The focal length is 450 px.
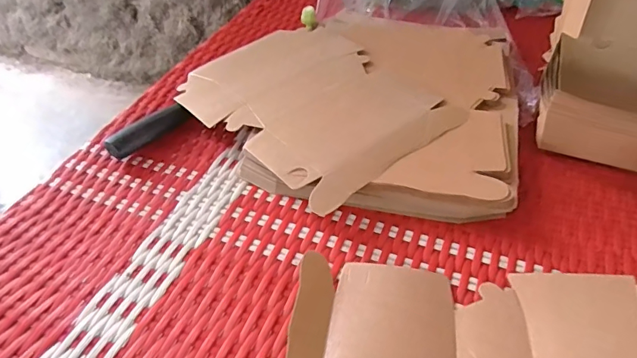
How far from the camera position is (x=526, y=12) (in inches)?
26.06

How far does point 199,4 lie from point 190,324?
1.47m

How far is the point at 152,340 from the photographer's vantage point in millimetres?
323

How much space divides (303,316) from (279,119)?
0.21m

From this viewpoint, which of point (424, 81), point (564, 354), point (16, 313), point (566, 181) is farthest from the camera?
point (424, 81)

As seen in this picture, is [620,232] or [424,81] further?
[424,81]

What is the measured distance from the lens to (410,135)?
1.444 ft

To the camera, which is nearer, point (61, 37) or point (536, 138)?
point (536, 138)

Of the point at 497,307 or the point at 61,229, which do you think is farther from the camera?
the point at 61,229

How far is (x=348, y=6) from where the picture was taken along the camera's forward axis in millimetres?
680

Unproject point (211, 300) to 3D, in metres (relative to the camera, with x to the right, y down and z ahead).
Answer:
(-0.082, 0.093, 0.346)

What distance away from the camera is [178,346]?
31.9cm

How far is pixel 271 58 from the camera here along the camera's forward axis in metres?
0.57

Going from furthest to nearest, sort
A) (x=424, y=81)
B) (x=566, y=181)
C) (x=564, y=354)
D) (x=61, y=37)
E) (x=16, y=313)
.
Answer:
(x=61, y=37) > (x=424, y=81) > (x=566, y=181) > (x=16, y=313) > (x=564, y=354)

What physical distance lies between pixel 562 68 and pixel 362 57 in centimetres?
21.5

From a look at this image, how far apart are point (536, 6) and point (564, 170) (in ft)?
1.15

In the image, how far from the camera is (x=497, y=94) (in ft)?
1.58

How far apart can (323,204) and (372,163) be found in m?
0.06

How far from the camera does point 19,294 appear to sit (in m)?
0.35

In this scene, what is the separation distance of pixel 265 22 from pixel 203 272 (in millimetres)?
453

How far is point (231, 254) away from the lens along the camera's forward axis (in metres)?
0.38

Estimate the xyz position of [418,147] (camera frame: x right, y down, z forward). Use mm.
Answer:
(95, -30, 429)

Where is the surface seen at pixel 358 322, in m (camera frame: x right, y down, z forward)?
(0.029, 0.104, 0.329)
